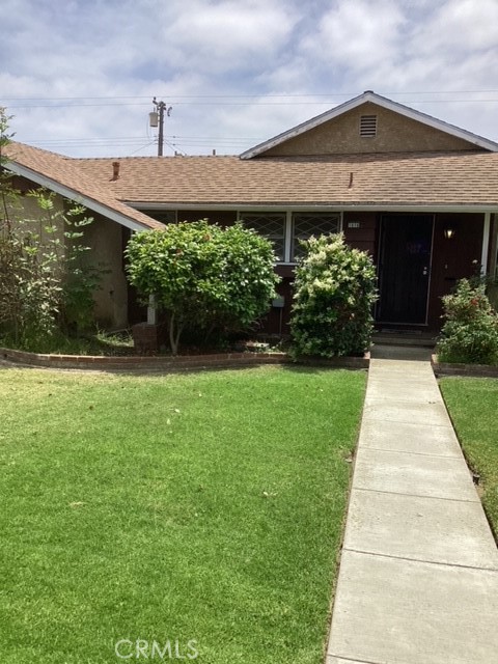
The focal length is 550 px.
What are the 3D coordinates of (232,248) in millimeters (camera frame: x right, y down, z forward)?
(-261, -1355, 8945)

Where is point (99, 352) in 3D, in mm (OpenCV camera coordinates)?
(-2493, 336, 9172)

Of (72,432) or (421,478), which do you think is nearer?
(421,478)

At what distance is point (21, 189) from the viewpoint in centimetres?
1026

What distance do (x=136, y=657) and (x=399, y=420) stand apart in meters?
4.24

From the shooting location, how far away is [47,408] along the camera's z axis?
6.09 m

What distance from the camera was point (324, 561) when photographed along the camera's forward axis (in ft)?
10.3

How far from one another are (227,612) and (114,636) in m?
0.53

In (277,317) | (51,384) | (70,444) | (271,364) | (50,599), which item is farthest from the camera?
(277,317)

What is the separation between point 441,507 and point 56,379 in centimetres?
545

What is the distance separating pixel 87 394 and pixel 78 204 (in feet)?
15.3

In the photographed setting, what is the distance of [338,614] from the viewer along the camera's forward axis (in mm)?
2693

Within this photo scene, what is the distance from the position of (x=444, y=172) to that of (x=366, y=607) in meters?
10.6

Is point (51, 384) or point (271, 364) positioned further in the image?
point (271, 364)

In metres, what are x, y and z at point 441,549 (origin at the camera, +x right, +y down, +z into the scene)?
(1.16, 1.31, 3.33)

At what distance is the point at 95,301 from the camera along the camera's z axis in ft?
35.0

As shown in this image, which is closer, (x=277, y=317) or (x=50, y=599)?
(x=50, y=599)

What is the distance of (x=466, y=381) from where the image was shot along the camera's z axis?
7738 mm

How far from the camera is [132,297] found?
12.2 meters

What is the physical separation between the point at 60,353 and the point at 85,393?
7.70 feet

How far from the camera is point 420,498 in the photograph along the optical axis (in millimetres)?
4074

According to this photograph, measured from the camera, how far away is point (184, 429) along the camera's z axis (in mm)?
5383

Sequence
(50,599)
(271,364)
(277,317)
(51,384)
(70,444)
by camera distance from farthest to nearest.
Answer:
(277,317) → (271,364) → (51,384) → (70,444) → (50,599)
